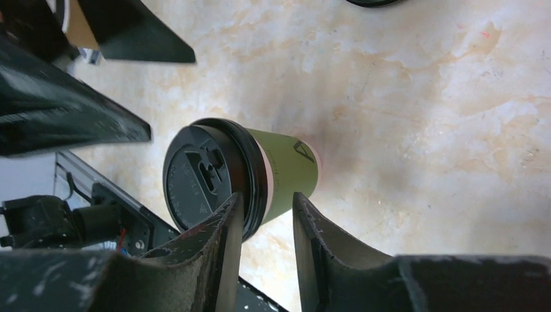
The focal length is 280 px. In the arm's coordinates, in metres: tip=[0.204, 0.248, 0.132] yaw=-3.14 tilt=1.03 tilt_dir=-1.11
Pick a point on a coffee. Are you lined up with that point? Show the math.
Coffee: at (242, 172)
Going straight down, the gripper lands at: (351, 182)
Gap right in the image ≈ -0.020 m
Gap up in the image ≈ 0.012 m
Image right, in the arm's axes = (cos(yaw), sin(yaw)) = (cos(-3.14), sin(-3.14)) = (-1.000, -0.002)
Image up, in the arm's axes = (-sin(yaw), cos(yaw)) = (0.002, -1.000)
Move = gap right × image right + gap up × image up = -0.020 × (-1.000, -0.002) + 0.012 × (0.002, -1.000) = (0.020, -0.012) m
Goal = tip + move = (0.204, 0.248) + (0.020, -0.012) = (0.224, 0.236) m
Distance to move = √(0.020² + (-0.012)²) = 0.023 m
Lined up (within 0.02 m)? 0.023 ≥ 0.02, so no
